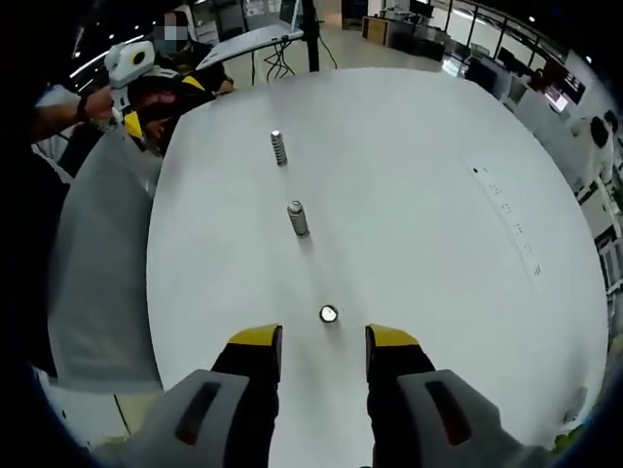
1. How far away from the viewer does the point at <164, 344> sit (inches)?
7.4
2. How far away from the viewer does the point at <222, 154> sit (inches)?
12.6
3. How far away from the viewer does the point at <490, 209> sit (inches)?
10.0
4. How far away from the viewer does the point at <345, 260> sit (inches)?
9.1
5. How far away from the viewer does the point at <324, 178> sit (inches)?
11.1
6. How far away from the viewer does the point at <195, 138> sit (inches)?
14.0
